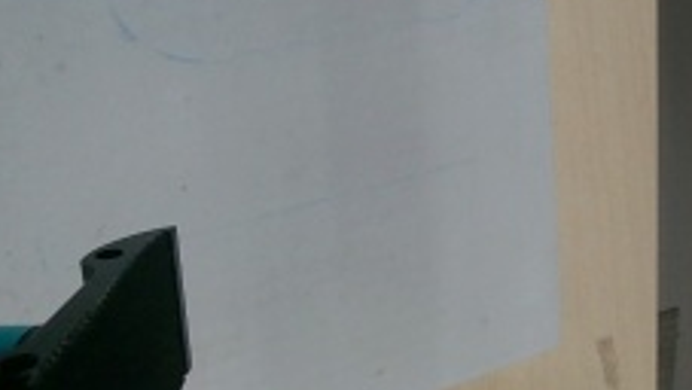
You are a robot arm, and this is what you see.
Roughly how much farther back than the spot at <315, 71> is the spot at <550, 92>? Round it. About 5 cm
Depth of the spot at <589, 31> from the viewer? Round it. About 37 cm
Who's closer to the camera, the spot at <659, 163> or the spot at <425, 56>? The spot at <425, 56>
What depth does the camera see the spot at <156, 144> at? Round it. About 28 cm
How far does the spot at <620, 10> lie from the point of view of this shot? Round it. About 37 cm
